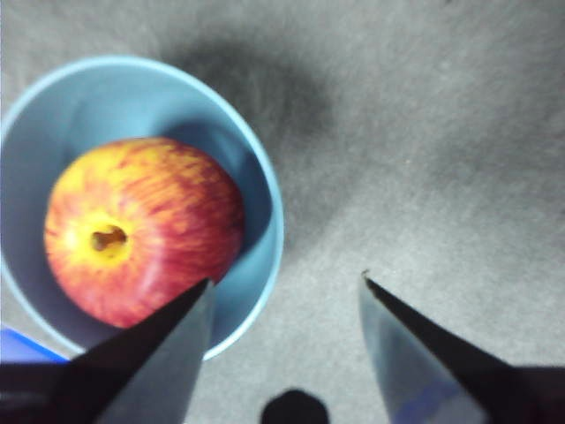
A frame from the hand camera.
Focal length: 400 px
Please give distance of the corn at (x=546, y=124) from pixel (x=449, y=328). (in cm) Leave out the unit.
Corn not visible

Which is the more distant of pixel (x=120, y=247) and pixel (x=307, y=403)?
pixel (x=307, y=403)

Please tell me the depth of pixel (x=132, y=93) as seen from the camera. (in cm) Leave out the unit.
16.8

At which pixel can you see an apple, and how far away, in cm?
(x=142, y=225), 13.7 cm

